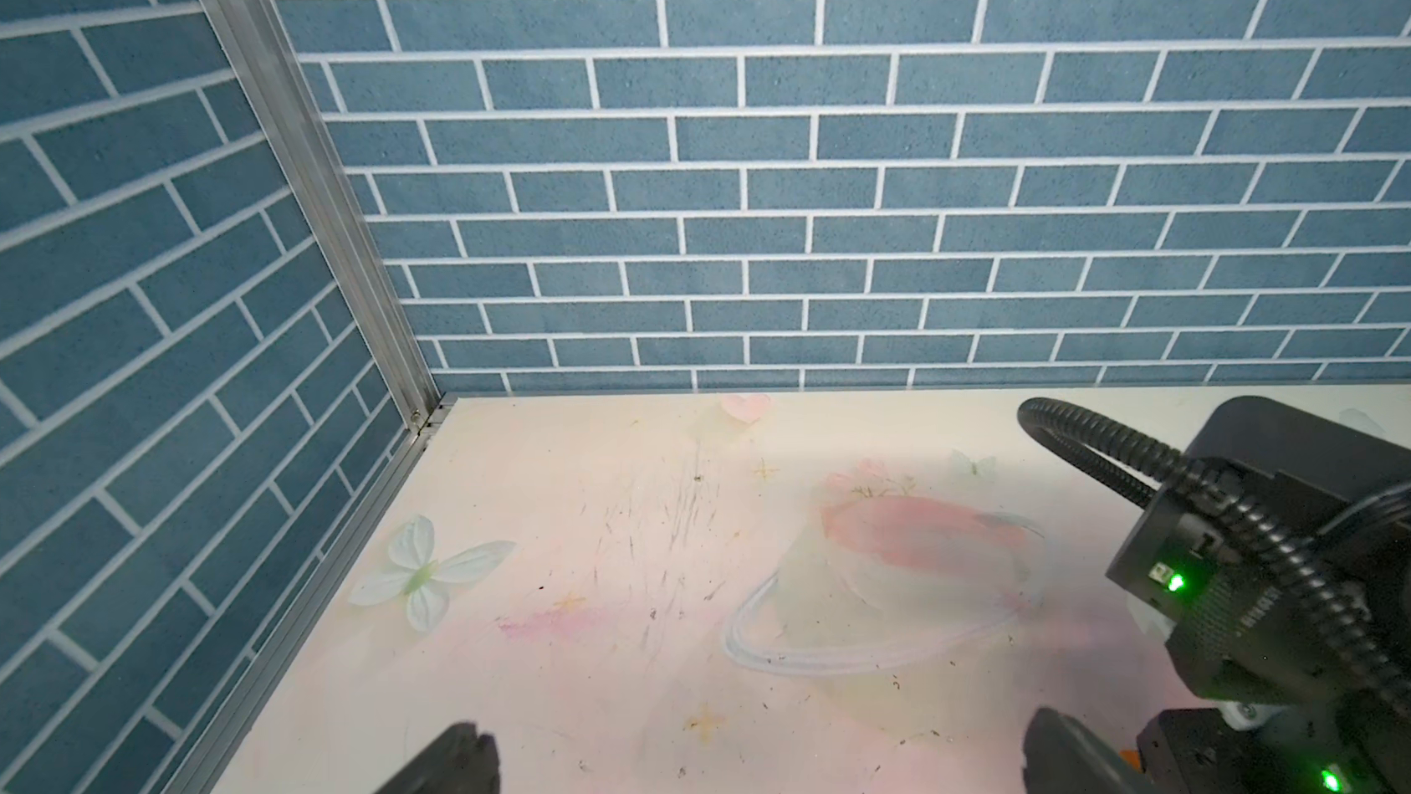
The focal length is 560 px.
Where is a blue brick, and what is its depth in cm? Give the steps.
Pixel: (635, 81)
Opposite edges: (597, 83), (737, 81)
Span in the image = sqrt((737 - 597)**2 + (83 - 81)**2) = 140 px
Actual span ~ 11.4 cm
Depth = focal length * actual span / span in the image = 560 * 11.4 / 140 = 45.6 cm
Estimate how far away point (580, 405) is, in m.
0.58
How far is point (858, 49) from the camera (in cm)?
44.2
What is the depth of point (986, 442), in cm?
53.4
